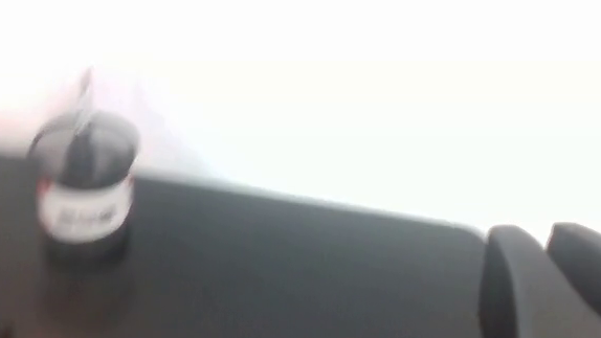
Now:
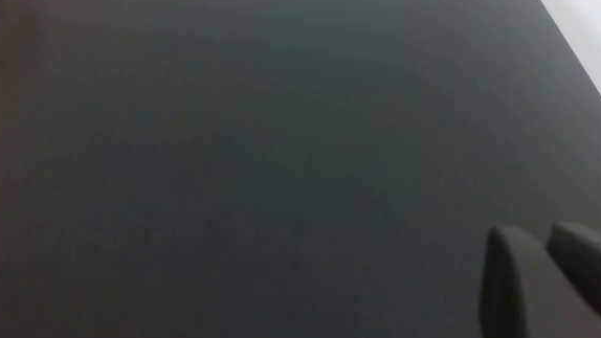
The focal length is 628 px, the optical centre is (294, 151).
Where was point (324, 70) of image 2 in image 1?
out of view
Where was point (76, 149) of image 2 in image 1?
out of view
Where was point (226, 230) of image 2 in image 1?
out of view
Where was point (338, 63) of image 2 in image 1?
out of view
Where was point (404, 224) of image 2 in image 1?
out of view
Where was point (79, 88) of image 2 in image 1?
out of view
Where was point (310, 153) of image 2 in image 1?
out of view
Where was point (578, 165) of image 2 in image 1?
out of view
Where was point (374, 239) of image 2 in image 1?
out of view
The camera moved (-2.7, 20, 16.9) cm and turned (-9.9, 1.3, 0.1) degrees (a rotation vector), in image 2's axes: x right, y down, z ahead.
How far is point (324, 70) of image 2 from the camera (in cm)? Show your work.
Match in image 1: out of view, so can't triangulate
Depth by eye ~ 38.2 cm
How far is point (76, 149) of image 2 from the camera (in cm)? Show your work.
Match in image 1: out of view, so can't triangulate
Depth by eye ~ 29.9 cm
